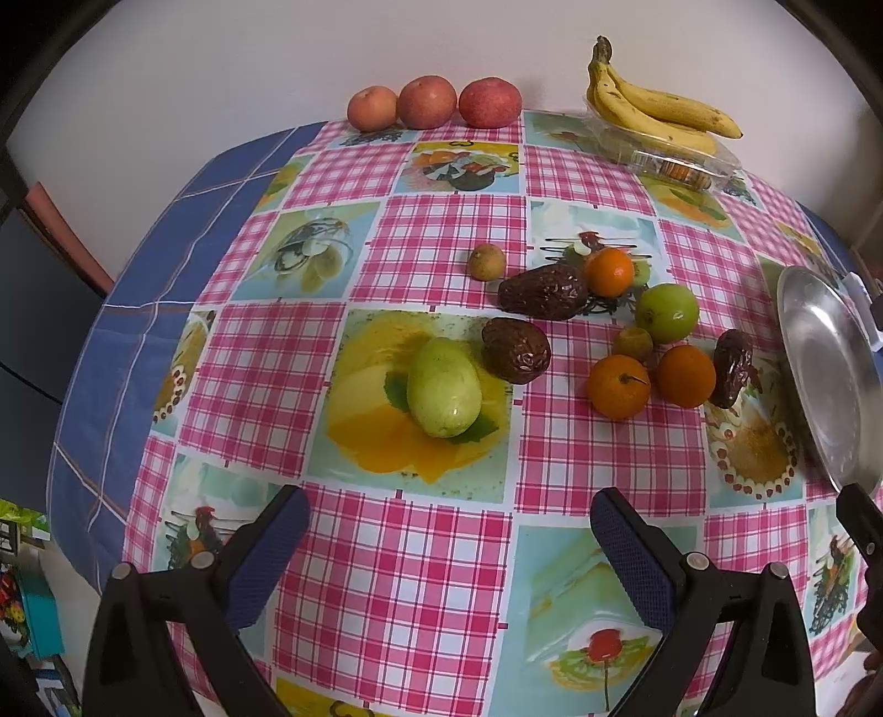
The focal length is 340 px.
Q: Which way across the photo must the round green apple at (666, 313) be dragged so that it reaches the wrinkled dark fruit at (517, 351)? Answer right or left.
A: left
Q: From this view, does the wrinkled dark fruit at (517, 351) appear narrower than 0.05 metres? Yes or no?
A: yes
